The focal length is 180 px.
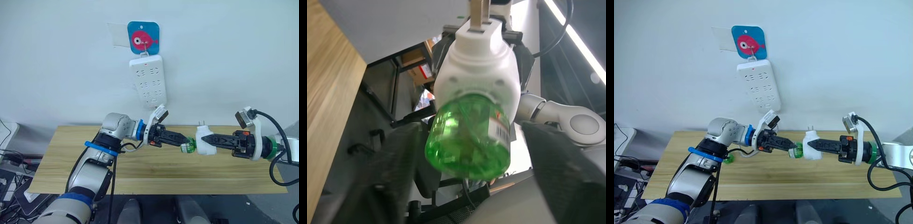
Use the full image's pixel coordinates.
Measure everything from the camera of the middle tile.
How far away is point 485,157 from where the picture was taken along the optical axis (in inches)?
3.53

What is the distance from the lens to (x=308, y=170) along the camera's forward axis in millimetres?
237

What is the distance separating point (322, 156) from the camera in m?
0.262

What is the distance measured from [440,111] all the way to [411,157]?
0.037 m

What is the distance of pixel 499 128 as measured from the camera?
9.2 cm

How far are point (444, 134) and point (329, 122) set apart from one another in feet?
0.936

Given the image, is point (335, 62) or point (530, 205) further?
point (335, 62)

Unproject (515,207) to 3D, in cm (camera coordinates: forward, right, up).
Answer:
(25.2, 8.2, -13.3)

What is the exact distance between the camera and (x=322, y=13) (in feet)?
1.224

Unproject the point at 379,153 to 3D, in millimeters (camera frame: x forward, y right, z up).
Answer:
(68, -29, -16)

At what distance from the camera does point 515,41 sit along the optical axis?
0.163 meters

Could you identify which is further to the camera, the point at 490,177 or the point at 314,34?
the point at 314,34

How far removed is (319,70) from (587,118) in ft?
1.500

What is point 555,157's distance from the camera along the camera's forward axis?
0.070m

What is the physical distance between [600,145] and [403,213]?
0.304 metres

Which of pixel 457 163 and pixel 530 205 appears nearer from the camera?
pixel 457 163

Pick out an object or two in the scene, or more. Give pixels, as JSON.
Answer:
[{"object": "bottle", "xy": [468, 142]}]

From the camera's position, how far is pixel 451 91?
0.354ft
